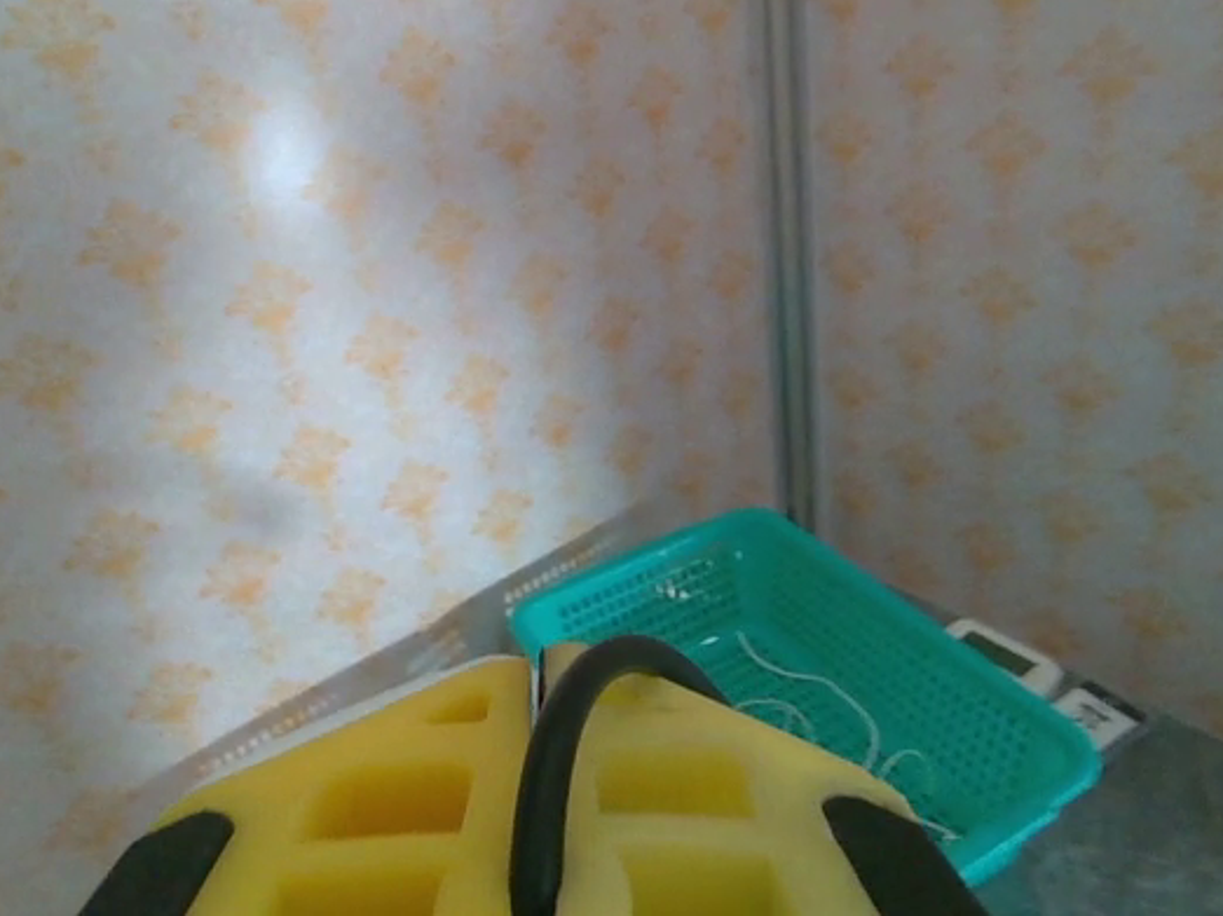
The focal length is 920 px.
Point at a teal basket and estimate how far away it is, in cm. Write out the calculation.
Pixel: (1003, 762)
Edges: (611, 562), (1068, 800)
Span in the image = √((1068 - 611)² + (800 - 562)²) = 515 px
Actual span ≈ 36.2 cm
Depth = focal length × actual span / span in the image = 920 × 36.2 / 515 = 64.7 cm
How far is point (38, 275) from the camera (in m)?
0.527
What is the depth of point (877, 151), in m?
0.789
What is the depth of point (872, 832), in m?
0.059
